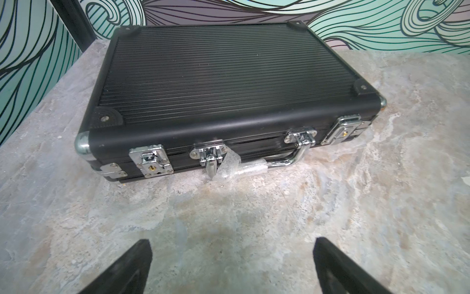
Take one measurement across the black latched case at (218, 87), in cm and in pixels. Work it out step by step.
Actual size ≈ 28.5 cm
Edge pixels: (86, 110), (349, 66)
Size in pixels = √((349 - 86)² + (110 - 66)²) = 267 px
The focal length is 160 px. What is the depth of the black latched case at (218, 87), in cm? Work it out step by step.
Distance = focal length × actual size / size in pixels = 160 × 28.5 / 267 = 17.1 cm
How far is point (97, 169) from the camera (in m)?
0.14
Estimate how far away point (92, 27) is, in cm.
34.6
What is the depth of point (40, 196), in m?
0.16
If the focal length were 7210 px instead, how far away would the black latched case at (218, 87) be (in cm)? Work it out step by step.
Distance = focal length × actual size / size in pixels = 7210 × 28.5 / 267 = 769.6 cm
